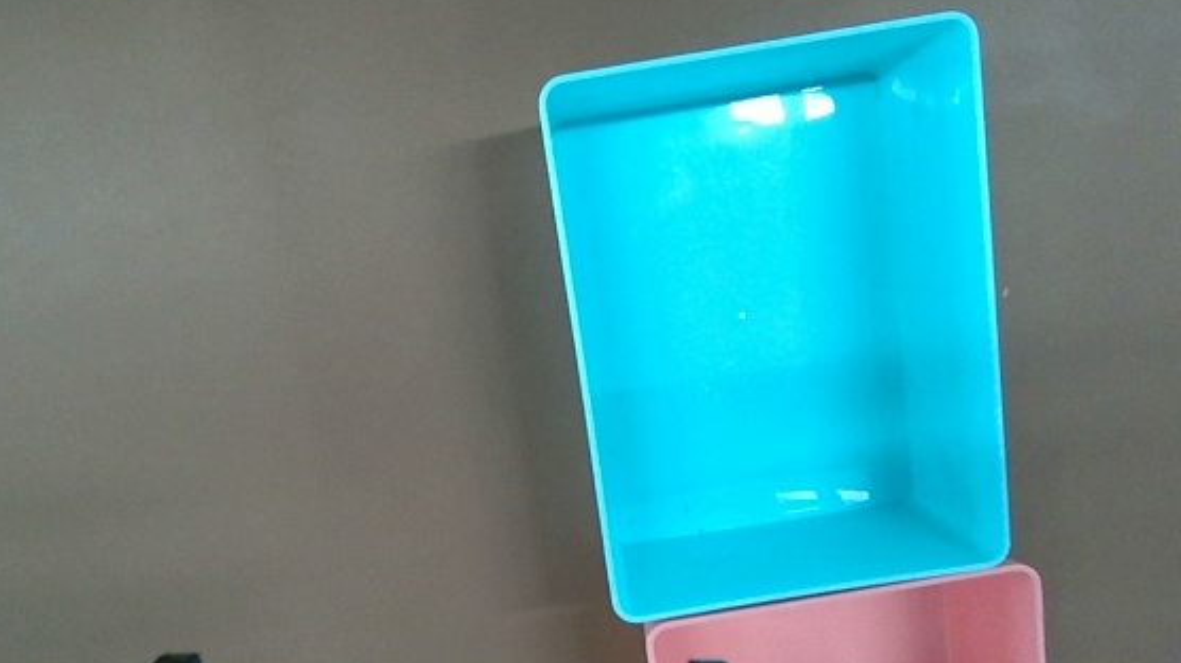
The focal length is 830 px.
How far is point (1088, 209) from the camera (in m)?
0.55
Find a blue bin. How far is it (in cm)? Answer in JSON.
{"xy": [772, 205], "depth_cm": 55.6}
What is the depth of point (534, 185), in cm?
55.4
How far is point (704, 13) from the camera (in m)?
0.54
